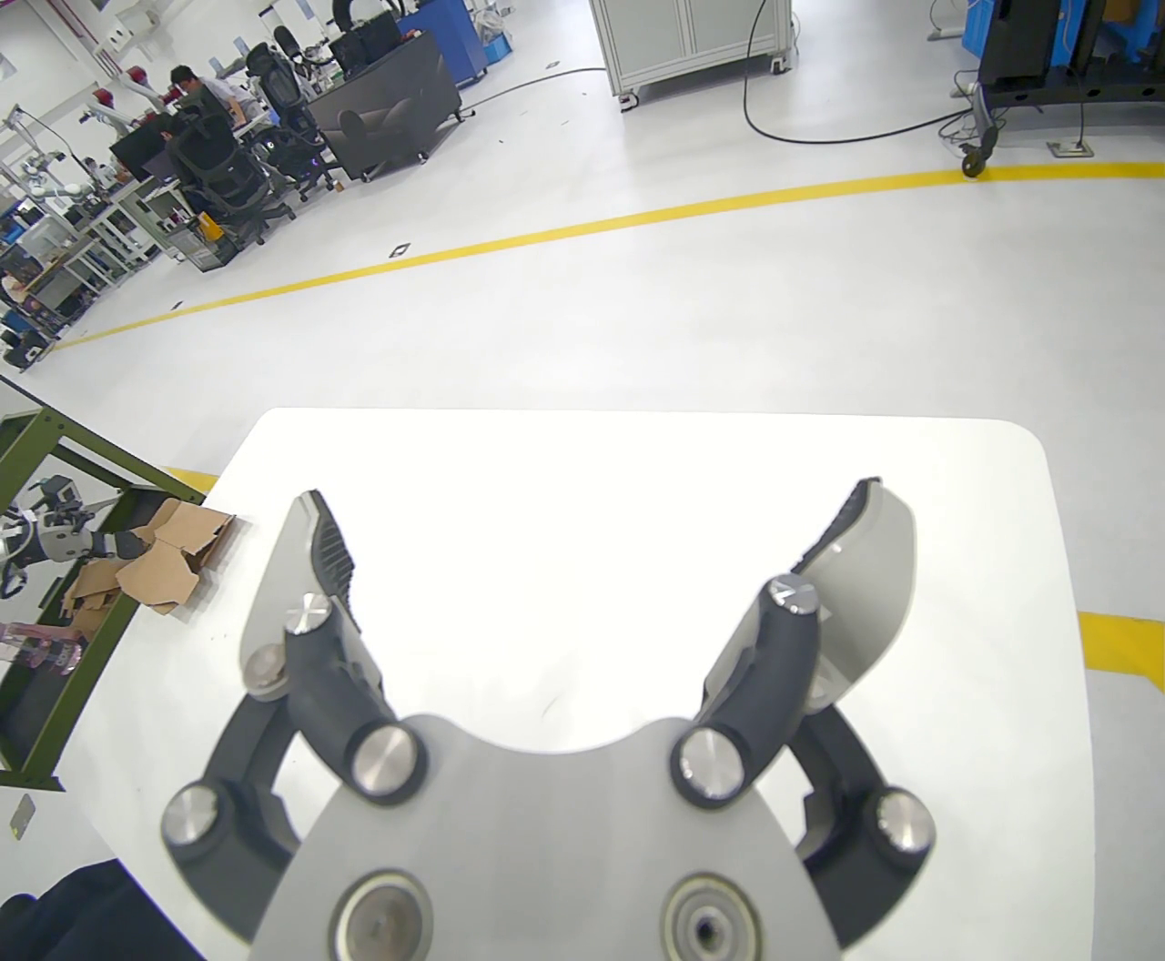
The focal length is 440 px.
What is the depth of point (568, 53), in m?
3.538
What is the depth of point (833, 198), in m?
1.457
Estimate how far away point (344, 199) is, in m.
3.364
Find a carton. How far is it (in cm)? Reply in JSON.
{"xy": [168, 560], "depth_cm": 56.5}
